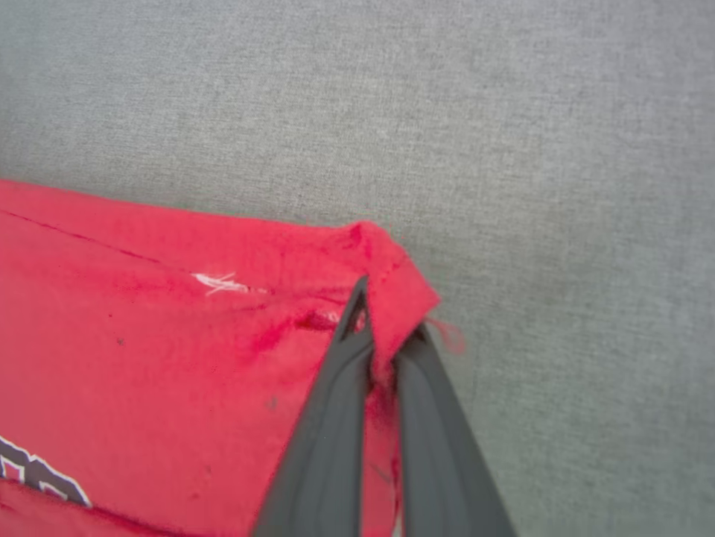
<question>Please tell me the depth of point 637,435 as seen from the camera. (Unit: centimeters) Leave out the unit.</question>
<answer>12.4</answer>
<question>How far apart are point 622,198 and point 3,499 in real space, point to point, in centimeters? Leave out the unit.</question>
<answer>33.4</answer>
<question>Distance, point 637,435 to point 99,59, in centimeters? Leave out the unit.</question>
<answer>34.1</answer>
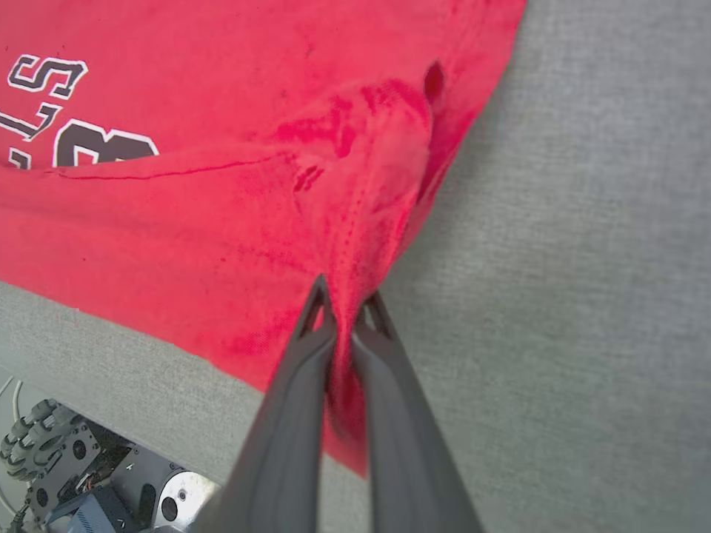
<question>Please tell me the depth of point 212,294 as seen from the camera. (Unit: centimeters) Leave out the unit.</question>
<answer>15.0</answer>
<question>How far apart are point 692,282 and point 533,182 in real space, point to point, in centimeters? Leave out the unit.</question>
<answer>6.0</answer>
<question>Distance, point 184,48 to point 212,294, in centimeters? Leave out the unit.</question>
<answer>12.0</answer>
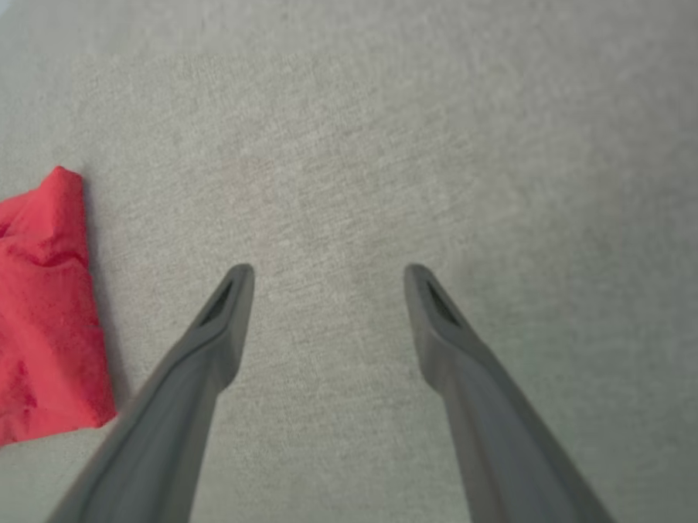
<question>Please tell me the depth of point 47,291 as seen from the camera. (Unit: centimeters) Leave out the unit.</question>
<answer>19.2</answer>
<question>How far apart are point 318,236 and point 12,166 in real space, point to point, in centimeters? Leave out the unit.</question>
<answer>26.3</answer>
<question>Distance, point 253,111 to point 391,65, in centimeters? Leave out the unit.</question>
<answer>6.8</answer>
